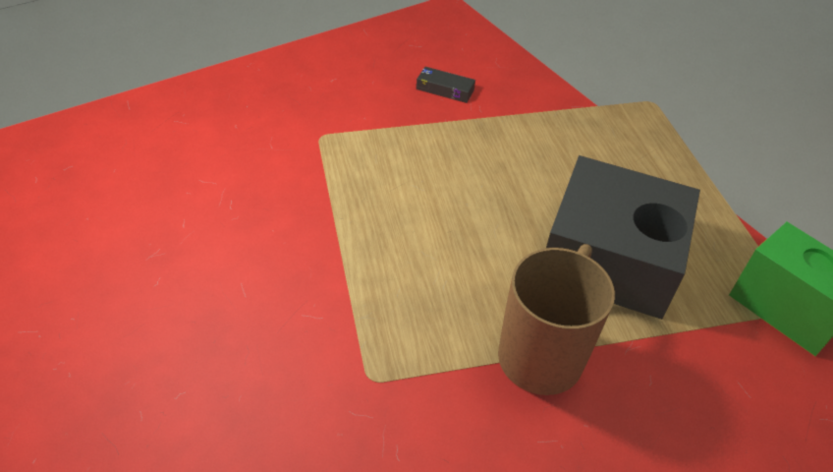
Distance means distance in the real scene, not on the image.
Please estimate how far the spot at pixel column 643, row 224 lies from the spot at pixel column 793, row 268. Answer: 5in
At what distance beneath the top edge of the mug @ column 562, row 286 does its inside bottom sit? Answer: 4in
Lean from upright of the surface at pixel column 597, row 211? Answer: 90°
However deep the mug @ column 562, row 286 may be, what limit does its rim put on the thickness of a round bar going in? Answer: 3in
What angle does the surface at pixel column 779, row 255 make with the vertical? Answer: 90°
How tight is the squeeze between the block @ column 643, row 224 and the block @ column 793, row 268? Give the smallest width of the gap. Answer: 2in
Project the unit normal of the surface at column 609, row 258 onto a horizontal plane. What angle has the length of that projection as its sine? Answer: 90°
